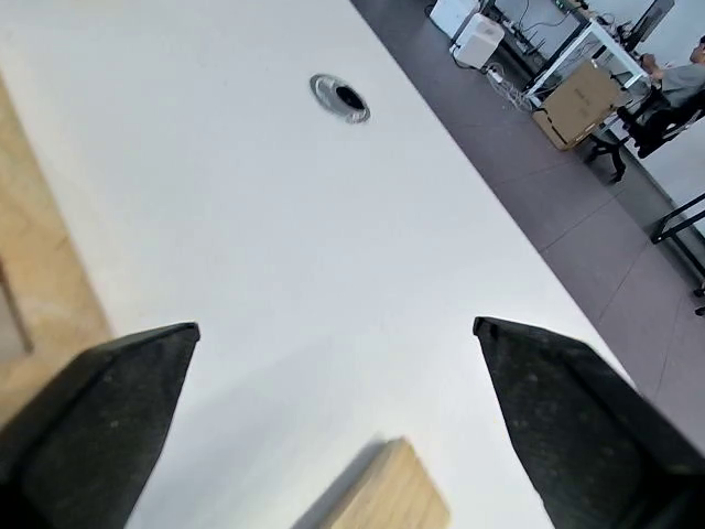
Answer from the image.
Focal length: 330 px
the spot at pixel (164,376) distance to camera (mm) = 83
range to the spot at pixel (249,306) (mm) = 165
distance between the spot at pixel (529,454) and the spot at pixel (357,471) (mm) = 98
the spot at pixel (422,291) observed depth (mm) = 226
the spot at pixel (389,483) to the spot at pixel (529,454) depth separation (mm) = 71
d(the spot at pixel (422,291), the spot at pixel (389,483)) (mm) = 120
depth of the spot at pixel (357,471) (mm) = 153
the spot at pixel (203,285) camera range (mm) = 159
